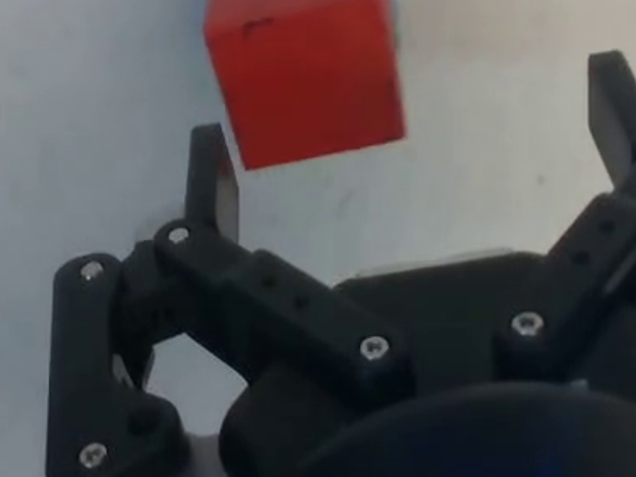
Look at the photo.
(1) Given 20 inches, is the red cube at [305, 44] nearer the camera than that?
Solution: Yes.
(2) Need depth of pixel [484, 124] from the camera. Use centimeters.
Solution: About 41.3 centimeters.
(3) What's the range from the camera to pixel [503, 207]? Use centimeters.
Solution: About 43.7 centimeters.
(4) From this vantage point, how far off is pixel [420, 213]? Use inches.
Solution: About 17.3 inches.
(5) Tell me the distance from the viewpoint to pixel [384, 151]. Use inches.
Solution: About 16.6 inches.
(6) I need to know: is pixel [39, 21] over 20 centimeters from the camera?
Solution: Yes.
